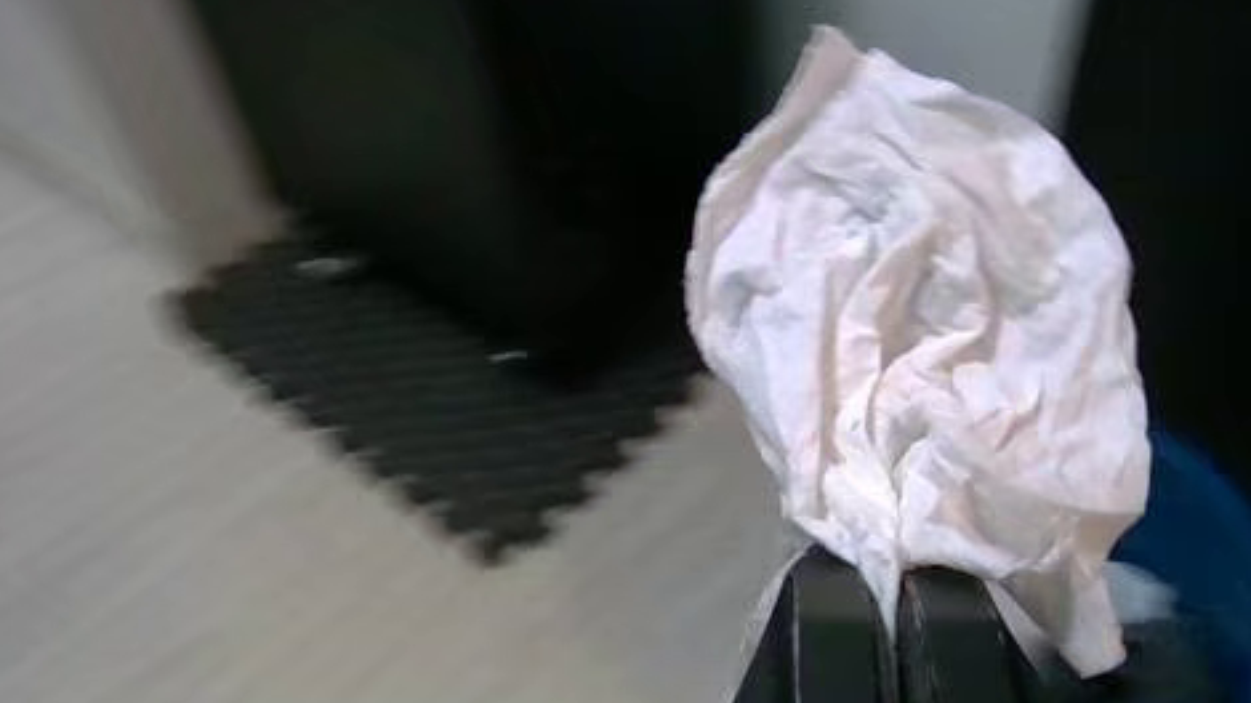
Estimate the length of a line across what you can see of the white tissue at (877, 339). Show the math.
Actual size: about 5.3 cm
Opposite edges: (688, 311), (1138, 378)
Apparent size = sqrt((1138 - 688)^2 + (378 - 311)^2) = 455 px
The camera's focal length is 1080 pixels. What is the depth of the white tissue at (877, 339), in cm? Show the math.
Depth = focal length * actual size / apparent size = 1080 * 5.3 / 455 = 12.6 cm
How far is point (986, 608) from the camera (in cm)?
9.4
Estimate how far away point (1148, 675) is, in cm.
77.0
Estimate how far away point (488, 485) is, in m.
1.050
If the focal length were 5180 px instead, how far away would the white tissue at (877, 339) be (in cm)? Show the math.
Depth = focal length * actual size / apparent size = 5180 * 5.3 / 455 = 60.3 cm
